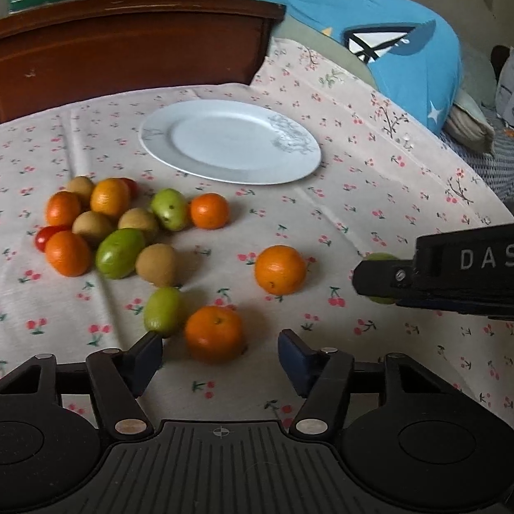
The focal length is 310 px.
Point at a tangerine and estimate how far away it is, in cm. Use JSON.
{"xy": [214, 333], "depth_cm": 15.2}
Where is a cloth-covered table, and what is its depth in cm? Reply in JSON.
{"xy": [366, 207], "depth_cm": 27.9}
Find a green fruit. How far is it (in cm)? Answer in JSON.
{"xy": [163, 310], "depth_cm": 16.3}
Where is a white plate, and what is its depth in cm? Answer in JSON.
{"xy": [160, 135], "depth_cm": 31.0}
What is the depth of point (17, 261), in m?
0.20
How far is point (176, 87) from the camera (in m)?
0.43
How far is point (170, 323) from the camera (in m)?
0.16
